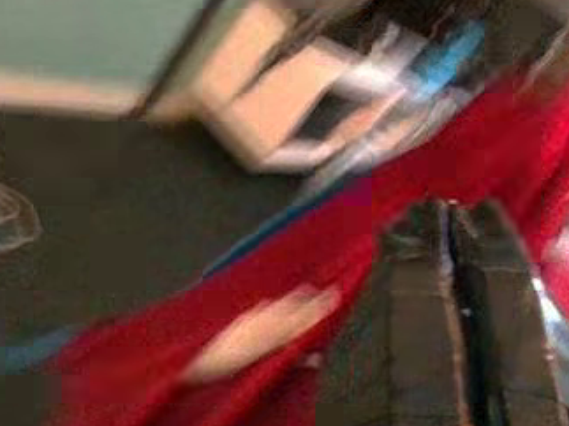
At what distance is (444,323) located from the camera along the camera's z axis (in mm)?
75

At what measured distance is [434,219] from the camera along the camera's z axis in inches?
3.59

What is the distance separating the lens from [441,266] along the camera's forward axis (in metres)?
0.081

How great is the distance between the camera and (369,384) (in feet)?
0.239

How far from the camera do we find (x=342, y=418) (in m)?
0.074

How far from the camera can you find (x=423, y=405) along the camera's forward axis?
0.223 ft

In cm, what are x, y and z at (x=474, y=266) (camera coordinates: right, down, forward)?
(2.2, 0.6, 8.0)

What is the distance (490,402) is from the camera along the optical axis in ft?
0.225

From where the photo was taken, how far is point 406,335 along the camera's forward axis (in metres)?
0.075

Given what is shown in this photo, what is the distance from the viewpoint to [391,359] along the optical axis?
7.3 centimetres
